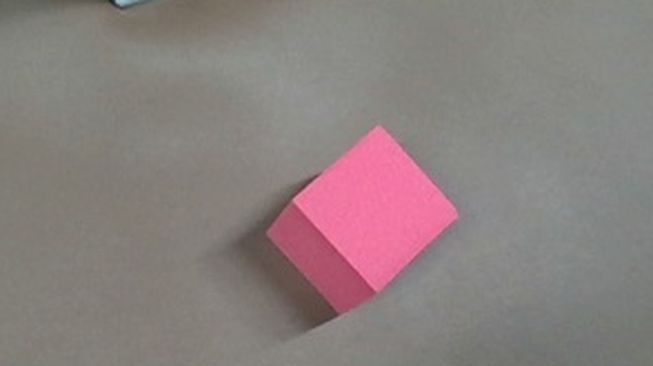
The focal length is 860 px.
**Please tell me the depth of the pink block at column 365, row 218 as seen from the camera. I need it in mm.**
Roughly 407 millimeters.

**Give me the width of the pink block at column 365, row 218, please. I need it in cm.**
About 7.7 centimeters, judging by the image.

